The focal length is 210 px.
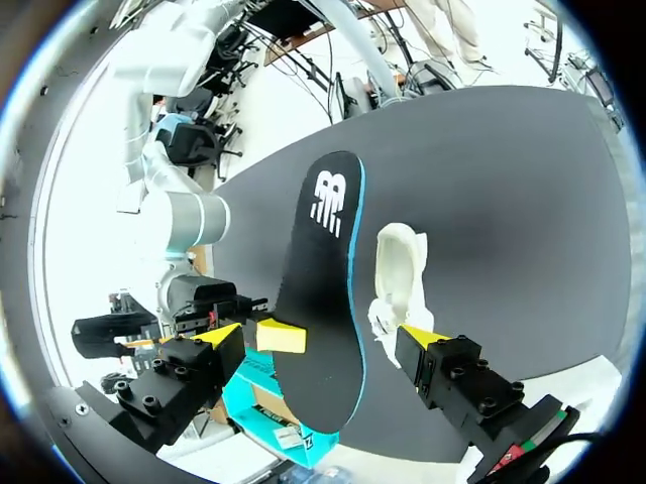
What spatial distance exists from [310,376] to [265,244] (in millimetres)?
539

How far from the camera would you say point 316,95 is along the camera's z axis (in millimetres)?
1525

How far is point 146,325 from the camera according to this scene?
172.9 centimetres

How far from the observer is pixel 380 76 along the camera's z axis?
0.694 m

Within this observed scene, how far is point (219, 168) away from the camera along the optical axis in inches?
88.30

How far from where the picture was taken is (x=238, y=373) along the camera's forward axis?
0.505m

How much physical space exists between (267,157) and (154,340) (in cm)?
210.4

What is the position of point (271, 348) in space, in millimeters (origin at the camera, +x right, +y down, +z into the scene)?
(-41, 83, 158)

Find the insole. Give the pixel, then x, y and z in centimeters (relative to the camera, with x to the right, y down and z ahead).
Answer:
[323, 292], at (0.2, 3.4, 15.8)

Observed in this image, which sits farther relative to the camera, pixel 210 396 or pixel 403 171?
pixel 403 171

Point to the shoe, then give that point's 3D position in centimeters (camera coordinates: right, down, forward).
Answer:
[399,266], at (14.1, 3.6, 36.9)

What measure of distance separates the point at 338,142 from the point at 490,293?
503mm

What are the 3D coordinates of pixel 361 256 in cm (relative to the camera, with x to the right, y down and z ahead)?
(9.1, 2.1, 47.3)

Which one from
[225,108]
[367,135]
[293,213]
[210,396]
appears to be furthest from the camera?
[225,108]

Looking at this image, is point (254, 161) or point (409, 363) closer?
point (409, 363)

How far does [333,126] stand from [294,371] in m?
0.572

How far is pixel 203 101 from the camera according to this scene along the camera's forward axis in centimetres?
186.8

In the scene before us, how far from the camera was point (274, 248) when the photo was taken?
63.3 cm

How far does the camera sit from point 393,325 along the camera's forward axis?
0.328 metres
